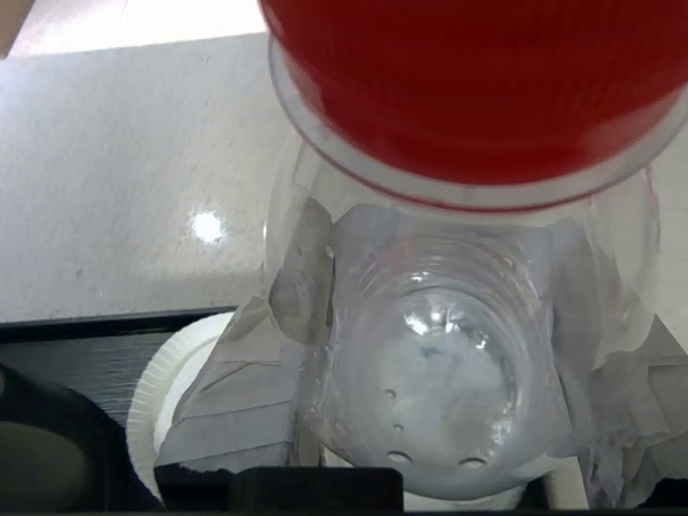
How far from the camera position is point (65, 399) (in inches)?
10.27

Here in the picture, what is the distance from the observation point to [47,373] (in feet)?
1.00

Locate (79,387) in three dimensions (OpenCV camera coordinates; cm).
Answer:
(-14.7, 7.2, 29.7)

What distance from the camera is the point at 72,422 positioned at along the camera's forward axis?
24.9cm

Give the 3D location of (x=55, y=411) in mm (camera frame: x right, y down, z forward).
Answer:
(-132, 71, 245)

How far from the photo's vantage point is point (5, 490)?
0.21 m

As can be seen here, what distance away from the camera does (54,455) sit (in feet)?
0.75

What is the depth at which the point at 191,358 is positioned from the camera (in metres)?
0.27

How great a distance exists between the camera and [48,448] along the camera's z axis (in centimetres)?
22.8

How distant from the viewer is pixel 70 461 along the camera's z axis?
0.765 feet

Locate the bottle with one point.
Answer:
[454, 347]
